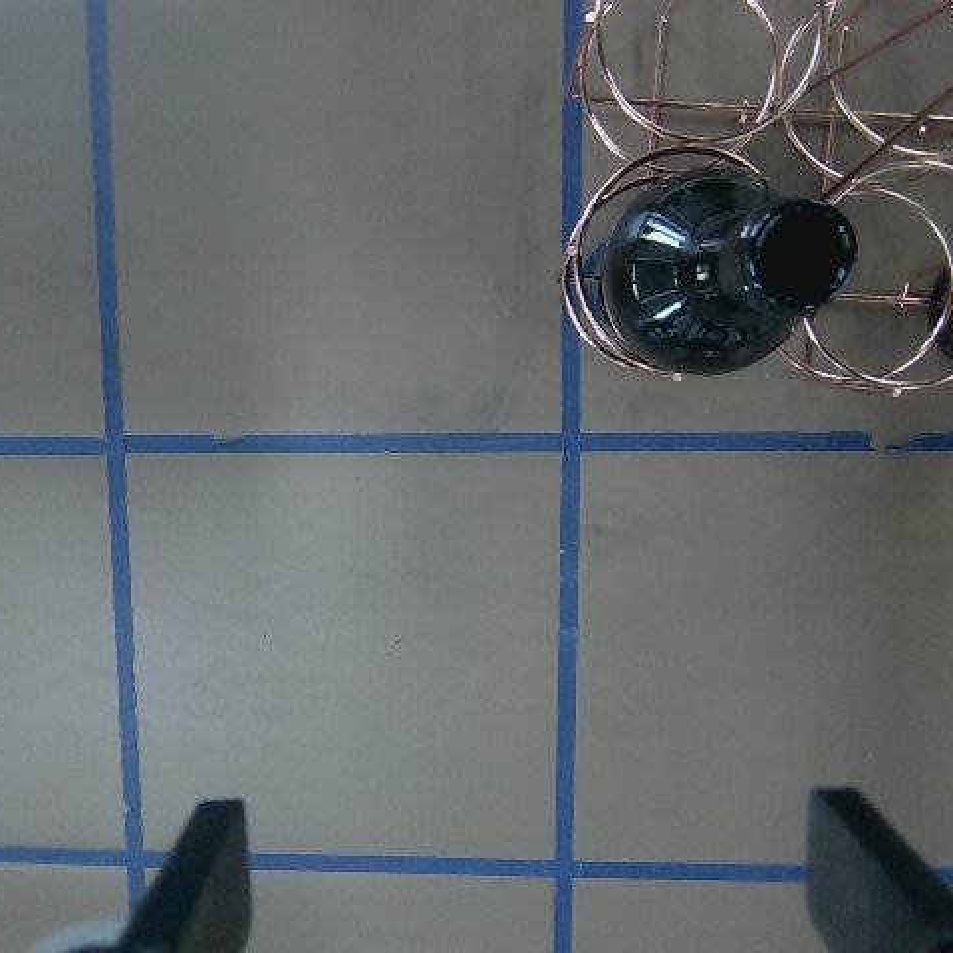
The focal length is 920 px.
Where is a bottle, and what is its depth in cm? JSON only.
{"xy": [719, 259], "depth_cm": 26.0}
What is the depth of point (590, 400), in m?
0.48
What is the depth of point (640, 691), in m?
0.50
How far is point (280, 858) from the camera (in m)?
0.53
